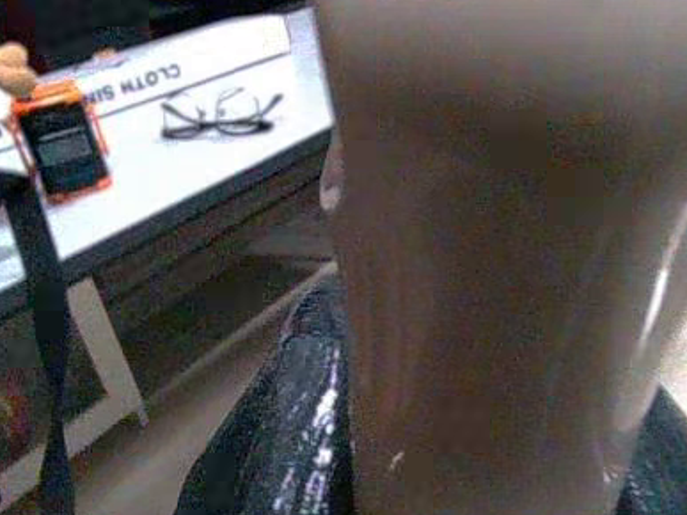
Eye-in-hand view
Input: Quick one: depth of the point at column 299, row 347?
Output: Around 7.1 cm.
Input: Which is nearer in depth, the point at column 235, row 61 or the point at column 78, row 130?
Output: The closer one is the point at column 78, row 130.
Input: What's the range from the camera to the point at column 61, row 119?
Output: Its depth is about 56.4 cm.
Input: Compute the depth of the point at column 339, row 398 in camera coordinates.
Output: Depth: 6.5 cm.
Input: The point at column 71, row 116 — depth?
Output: It's about 56.8 cm away.
